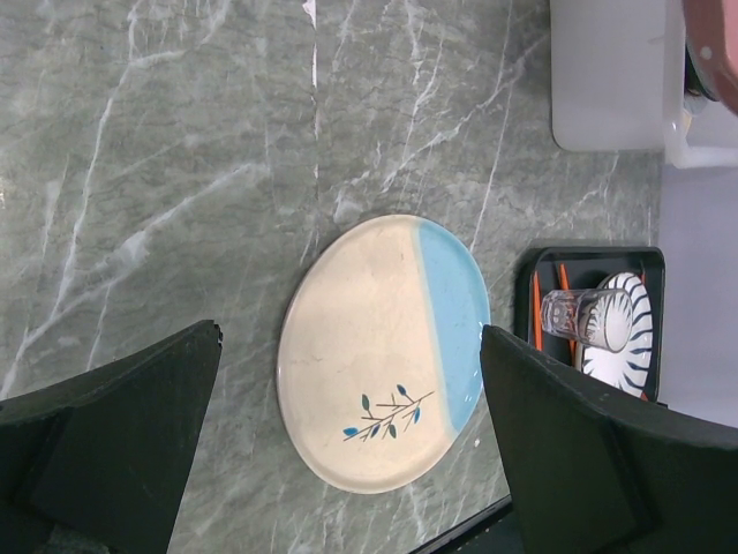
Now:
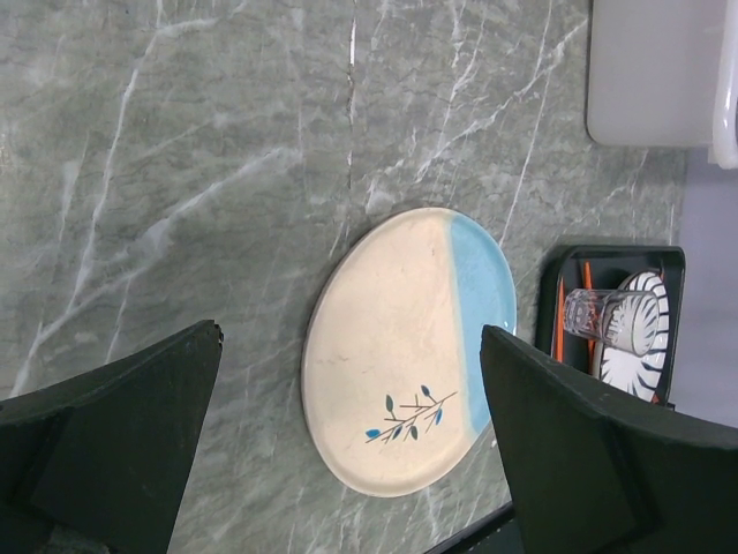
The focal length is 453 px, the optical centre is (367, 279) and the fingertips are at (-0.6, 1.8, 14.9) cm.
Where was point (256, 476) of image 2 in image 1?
[237, 473]
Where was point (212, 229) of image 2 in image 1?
[186, 239]
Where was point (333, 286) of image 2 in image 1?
[305, 291]
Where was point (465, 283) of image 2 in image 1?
[436, 286]
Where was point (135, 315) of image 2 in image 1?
[115, 320]
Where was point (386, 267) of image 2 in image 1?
[356, 271]
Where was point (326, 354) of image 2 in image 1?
[300, 355]
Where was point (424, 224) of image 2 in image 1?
[392, 230]
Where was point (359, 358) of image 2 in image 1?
[333, 358]
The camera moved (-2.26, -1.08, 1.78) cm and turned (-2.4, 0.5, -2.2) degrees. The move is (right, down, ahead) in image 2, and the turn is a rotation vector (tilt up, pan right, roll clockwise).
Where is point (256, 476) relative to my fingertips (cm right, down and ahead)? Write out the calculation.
In image 1: (237, 473)
Lens distortion: small
Corrected for the turn = (237, 473) rotated by (2.4, -0.5, 2.2) degrees = (228, 446)
Shift in y = 446 − 476 = -30 px
Pixels from centre = 446 − 279 = 167 px
Depth = (focal length × move down − pixels from centre × move ahead) / shift = (453 × (-1.08) − 167 × 1.78) / (-30) = (-489.24 − 297.26) / (-30) = -786.5 / (-30) = 26.2 cm
Right of the camera = (x − centre x) × depth / focal length = (256 − 367) × 26.2 / 453 = -6.4 cm
Down from the camera = (y − centre y) × depth / focal length = (476 − 279) × 26.2 / 453 = 11.4 cm
From the fingertips = (right, down, depth) − fingertips = (-6.4, 11.4, 26.2) − (-0.6, 1.8, 14.9) = (-5.8, 9.6, 11.3) cm
If I closed now, would that point be between the fingertips? no
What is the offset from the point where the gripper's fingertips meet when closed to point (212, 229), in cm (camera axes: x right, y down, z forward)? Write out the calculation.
In image 1: (186, 239)
Lens distortion: small
Corrected for the turn = (186, 239) rotated by (2.4, -0.5, 2.2) degrees = (183, 213)
Shift in x = 183 − 212 = -29 px
Pixels from centre = 183 − 367 = -184 px
Depth = (focal length × move right − pixels from centre × move ahead) / shift = (453 × (-2.26) − (-184) × 1.78) / (-29) = (-1023.78 − (-327.52)) / (-29) = -696.26 / (-29) = 24.0 cm
Right of the camera = (x − centre x) × depth / focal length = (212 − 367) × 24.0 / 453 = -8.2 cm
Down from the camera = (y − centre y) × depth / focal length = (229 − 279) × 24.0 / 453 = -2.6 cm
From the fingertips = (right, down, depth) − fingertips = (-8.2, -2.6, 24.0) − (-0.6, 1.8, 14.9) = (-7.6, -4.4, 9.1) cm
If I closed now, would that point be between the fingertips? no
